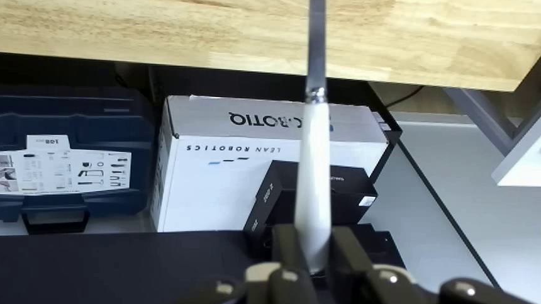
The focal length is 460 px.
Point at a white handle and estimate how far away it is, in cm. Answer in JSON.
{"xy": [312, 210], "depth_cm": 16.0}
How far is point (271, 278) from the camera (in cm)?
12.7
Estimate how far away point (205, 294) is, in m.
0.118
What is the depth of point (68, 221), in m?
0.971
